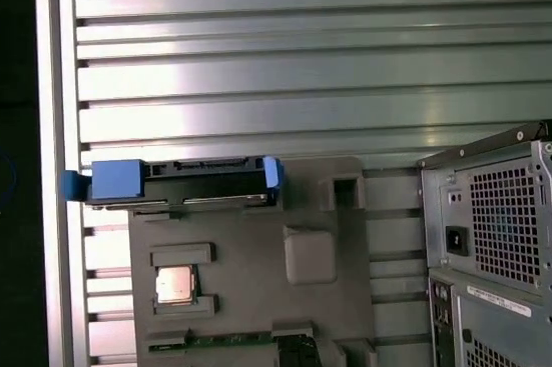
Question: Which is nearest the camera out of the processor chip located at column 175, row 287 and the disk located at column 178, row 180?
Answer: the disk

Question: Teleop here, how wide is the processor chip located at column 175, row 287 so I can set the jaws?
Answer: 3.5 cm

